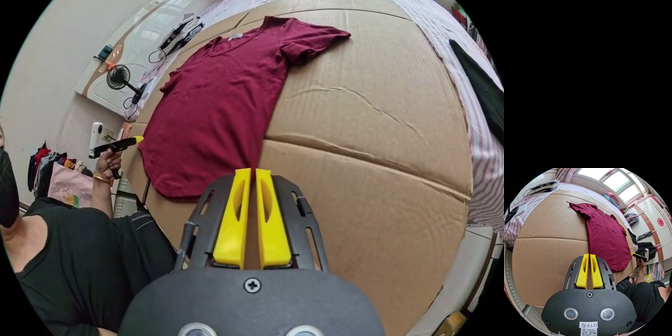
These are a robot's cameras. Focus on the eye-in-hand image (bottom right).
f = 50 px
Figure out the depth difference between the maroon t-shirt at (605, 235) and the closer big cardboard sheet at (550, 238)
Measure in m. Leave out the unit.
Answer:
0.174
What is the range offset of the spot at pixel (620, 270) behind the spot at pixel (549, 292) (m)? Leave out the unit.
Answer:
0.220
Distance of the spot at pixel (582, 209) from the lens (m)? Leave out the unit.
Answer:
0.322
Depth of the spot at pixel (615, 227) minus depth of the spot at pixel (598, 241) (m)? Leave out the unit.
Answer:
0.206
